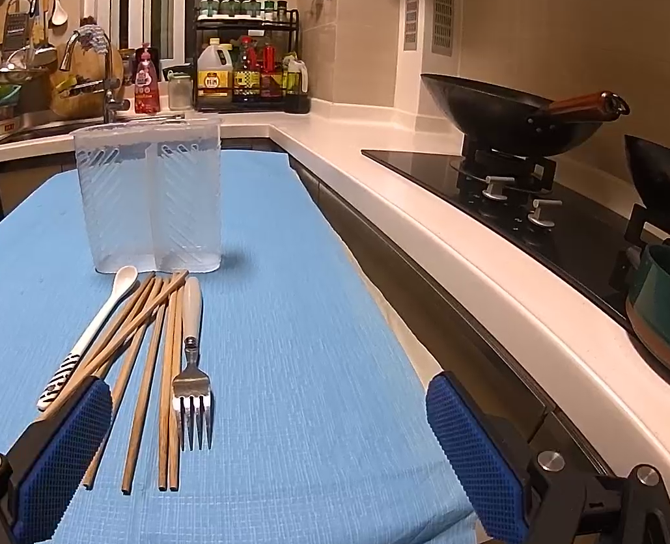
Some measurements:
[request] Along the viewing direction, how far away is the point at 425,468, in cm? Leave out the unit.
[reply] 21.9
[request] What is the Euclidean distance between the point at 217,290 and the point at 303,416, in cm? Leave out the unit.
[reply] 17.4
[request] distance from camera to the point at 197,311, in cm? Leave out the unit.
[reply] 32.3
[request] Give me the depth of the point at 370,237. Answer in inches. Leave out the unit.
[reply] 22.6
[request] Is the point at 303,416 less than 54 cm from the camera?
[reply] yes
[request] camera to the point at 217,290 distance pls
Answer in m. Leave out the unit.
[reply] 0.373
